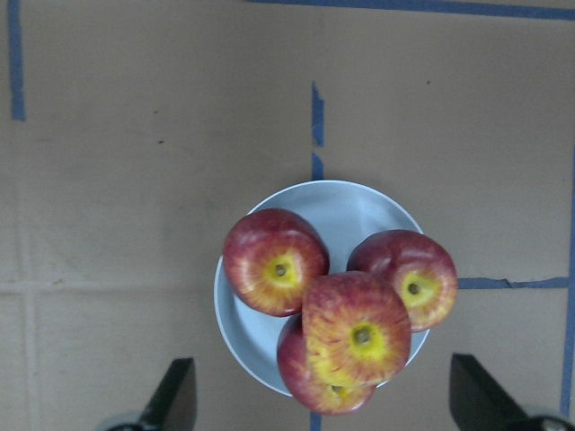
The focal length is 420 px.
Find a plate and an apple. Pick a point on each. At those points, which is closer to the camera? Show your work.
Plate: at (346, 211), depth ≈ 34.3 cm
Apple: at (402, 256), depth ≈ 28.8 cm
Depths: 28.8 < 34.3
Closer to the camera: apple
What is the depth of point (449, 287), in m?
0.291
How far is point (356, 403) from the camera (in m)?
0.293
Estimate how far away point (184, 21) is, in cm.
32.6
